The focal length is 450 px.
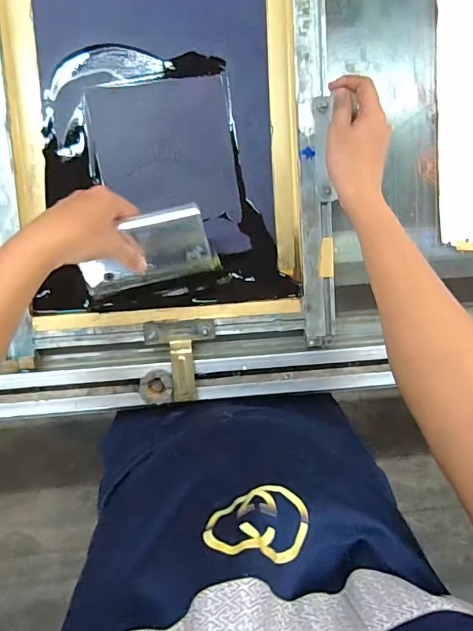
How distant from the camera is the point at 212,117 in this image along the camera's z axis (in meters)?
0.539

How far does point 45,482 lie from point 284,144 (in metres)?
1.309

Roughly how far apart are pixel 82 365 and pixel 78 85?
0.331 metres

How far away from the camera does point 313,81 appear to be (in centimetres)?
51.7

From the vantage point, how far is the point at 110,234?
45.0cm

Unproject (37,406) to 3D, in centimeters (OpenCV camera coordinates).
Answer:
(-23.5, 10.7, 55.0)

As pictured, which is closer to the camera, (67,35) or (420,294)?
(420,294)

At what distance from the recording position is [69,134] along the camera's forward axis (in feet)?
1.755

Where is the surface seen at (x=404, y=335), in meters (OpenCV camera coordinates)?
(0.146, 0.017, 0.387)

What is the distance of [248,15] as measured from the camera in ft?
1.727

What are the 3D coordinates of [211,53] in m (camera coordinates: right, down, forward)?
(-0.029, -0.308, 0.526)

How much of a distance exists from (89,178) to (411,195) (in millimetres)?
399

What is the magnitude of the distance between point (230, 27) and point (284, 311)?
1.119ft

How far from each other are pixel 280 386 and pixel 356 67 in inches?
15.90

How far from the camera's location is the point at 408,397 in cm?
37.7

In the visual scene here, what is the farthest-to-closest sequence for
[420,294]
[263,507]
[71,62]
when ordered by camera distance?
1. [71,62]
2. [420,294]
3. [263,507]

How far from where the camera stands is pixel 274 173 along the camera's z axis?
55.3 cm

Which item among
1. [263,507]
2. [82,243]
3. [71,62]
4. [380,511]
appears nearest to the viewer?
[263,507]

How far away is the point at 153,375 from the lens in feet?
1.755

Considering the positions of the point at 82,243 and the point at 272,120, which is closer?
the point at 82,243

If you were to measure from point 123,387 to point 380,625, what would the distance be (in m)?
0.433

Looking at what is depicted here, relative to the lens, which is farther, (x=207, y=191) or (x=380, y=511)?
(x=207, y=191)

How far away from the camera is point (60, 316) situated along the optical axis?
1.747ft
